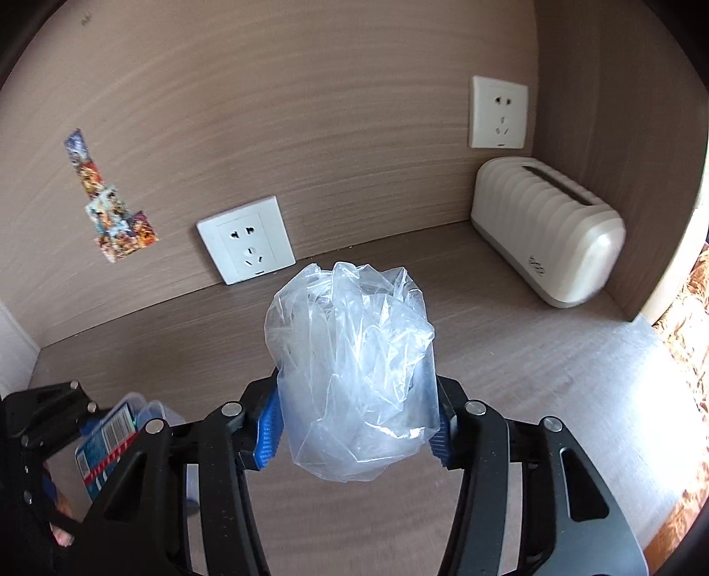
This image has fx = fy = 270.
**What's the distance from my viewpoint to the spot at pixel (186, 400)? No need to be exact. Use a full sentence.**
The spot at pixel (186, 400) appears at a camera distance of 19 cm.

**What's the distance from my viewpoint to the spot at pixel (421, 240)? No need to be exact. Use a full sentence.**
The spot at pixel (421, 240) appears at a camera distance of 30 cm.

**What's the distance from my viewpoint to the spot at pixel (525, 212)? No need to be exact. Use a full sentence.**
The spot at pixel (525, 212) appears at a camera distance of 21 cm.

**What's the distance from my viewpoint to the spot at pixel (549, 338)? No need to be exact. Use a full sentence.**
The spot at pixel (549, 338) appears at a camera distance of 19 cm.

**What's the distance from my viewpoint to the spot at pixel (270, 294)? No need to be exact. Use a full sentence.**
The spot at pixel (270, 294) appears at a camera distance of 27 cm.

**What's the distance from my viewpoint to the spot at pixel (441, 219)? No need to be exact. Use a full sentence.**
The spot at pixel (441, 219) appears at a camera distance of 31 cm.

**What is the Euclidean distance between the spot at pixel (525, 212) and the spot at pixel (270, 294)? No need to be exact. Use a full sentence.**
distance from the spot at pixel (525, 212) to the spot at pixel (270, 294) is roughly 27 cm

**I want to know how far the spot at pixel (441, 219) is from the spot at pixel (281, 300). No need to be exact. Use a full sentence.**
The distance separating the spot at pixel (441, 219) and the spot at pixel (281, 300) is roughly 26 cm.

